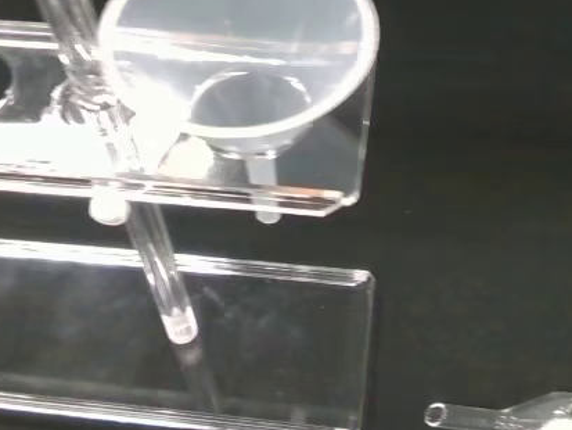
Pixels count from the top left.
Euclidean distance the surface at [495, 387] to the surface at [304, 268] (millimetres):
122
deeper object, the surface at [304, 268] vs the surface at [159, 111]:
surface at [304, 268]
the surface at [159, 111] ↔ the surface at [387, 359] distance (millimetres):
229
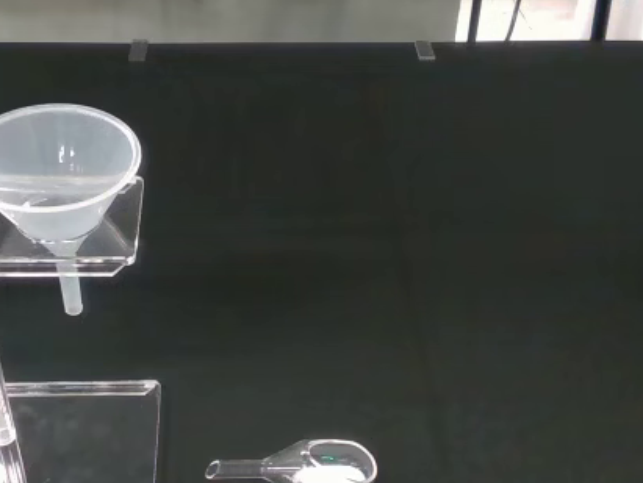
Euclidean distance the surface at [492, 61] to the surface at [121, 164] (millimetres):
647
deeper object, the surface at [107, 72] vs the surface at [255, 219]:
surface at [107, 72]
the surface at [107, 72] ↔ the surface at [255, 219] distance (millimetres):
293
